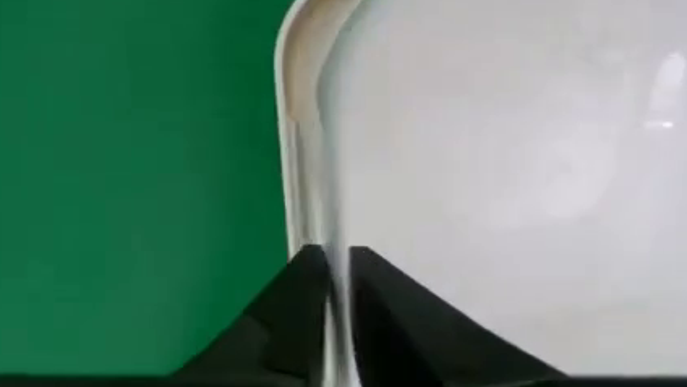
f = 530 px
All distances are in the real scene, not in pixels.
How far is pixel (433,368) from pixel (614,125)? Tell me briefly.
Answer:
Straight line: 17.5 centimetres.
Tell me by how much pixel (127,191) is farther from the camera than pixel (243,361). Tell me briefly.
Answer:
Estimated 14.7 centimetres.
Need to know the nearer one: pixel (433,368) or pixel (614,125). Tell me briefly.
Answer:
Pixel (433,368) is closest.
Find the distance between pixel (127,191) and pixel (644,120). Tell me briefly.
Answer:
My estimate is 20.3 centimetres.
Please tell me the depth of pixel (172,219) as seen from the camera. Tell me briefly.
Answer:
Around 21.5 centimetres.
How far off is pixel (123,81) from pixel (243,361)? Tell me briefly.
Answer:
About 16.3 centimetres.
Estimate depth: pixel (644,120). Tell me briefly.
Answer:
20.7 centimetres from the camera.
